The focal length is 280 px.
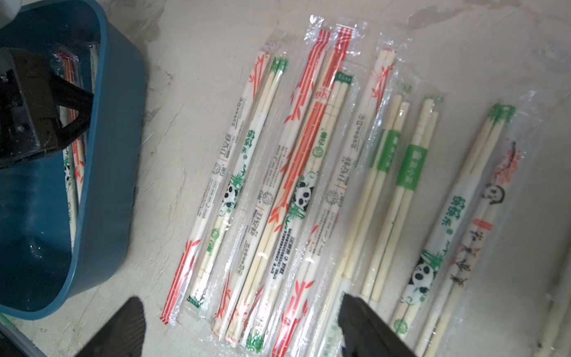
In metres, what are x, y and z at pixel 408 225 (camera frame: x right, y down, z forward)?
(0.081, 0.029, 0.205)

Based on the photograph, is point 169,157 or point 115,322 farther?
point 169,157

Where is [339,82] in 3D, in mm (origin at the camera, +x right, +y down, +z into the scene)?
(39, -69, 217)

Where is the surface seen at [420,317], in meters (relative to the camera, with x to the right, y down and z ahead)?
(0.084, 0.082, 0.197)

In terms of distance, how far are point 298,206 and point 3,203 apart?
302 mm

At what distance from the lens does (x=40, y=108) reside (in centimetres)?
16.1

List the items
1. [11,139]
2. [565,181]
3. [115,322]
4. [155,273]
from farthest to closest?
[155,273], [565,181], [11,139], [115,322]

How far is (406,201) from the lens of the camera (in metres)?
0.203

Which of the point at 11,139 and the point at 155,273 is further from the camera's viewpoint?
the point at 155,273

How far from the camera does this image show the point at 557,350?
18.2 centimetres

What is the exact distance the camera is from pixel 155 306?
236 mm

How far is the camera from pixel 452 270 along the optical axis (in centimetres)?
19.5

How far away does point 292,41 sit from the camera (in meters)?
0.231

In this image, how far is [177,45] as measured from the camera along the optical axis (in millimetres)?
254

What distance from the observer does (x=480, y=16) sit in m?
0.205

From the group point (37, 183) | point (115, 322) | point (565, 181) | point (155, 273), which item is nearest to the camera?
point (115, 322)

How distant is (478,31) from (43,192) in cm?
41.6

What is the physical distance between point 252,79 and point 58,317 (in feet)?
0.959

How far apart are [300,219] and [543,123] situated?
0.518ft

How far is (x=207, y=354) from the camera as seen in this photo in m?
0.221

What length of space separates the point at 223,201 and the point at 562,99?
0.752 feet

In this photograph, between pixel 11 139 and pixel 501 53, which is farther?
pixel 501 53

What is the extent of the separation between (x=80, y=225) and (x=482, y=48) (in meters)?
0.299
